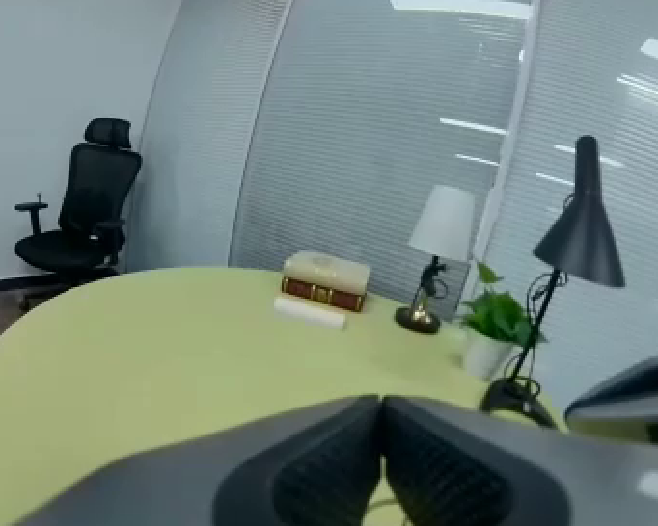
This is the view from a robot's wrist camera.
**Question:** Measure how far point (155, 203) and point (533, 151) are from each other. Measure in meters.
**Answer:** 2.06 meters

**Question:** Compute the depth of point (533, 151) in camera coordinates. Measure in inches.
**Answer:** 30 inches

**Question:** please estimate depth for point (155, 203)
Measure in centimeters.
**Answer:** 177 centimeters

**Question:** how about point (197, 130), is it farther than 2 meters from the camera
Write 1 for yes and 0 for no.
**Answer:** 0

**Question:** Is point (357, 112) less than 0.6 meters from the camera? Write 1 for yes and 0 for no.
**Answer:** 0

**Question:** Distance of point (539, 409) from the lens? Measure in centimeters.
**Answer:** 41 centimeters

